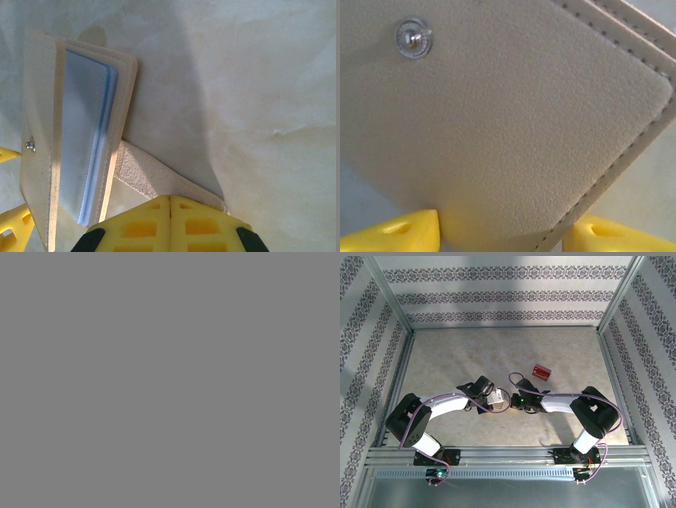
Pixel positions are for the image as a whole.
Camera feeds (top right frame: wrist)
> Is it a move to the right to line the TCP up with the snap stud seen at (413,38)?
No.
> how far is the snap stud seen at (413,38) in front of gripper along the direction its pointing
Roughly 1.1 centimetres.
